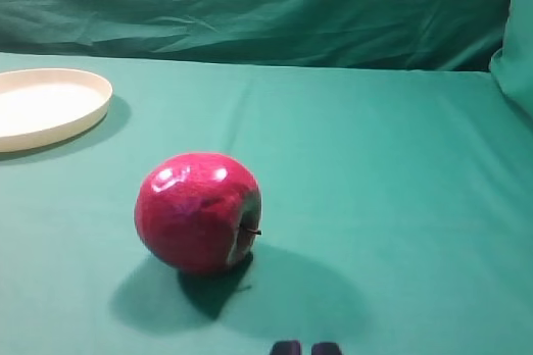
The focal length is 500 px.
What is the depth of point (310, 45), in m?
0.688
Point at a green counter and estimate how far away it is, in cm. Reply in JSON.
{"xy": [436, 256], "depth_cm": 36.4}
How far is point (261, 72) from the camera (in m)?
0.653
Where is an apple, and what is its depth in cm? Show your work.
Location: (197, 212)
Endpoints: (135, 213), (260, 213)
Size in the image = 260 - 135 = 125 px
True size ≈ 7.9 cm
Distance from the camera = focal length × true size / size in the image = 500 × 7.9 / 125 = 31.6 cm
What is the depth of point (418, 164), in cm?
46.8
